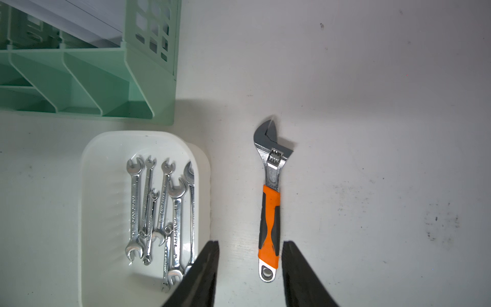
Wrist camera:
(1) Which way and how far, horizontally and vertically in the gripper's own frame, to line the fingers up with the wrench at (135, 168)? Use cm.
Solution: 17.5 cm to the left and 5.4 cm down
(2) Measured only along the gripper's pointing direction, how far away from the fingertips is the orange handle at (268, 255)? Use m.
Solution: 0.084 m
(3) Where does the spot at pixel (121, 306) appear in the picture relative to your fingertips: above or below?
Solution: below
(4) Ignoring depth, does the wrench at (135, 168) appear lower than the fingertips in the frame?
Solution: no
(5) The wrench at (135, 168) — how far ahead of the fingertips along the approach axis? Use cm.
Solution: 16.7 cm
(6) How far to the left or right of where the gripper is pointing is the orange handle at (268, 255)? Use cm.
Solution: 2.9 cm to the right
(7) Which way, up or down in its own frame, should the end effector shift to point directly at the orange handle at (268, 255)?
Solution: down
